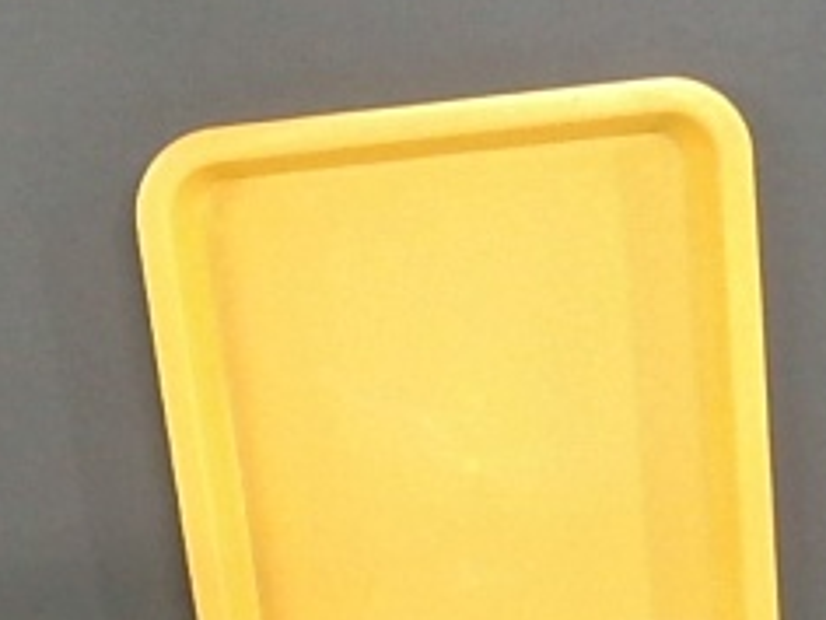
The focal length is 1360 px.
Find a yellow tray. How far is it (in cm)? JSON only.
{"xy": [463, 331], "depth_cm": 62.2}
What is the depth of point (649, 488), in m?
0.640
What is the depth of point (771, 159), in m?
0.608
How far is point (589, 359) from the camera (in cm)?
62.6
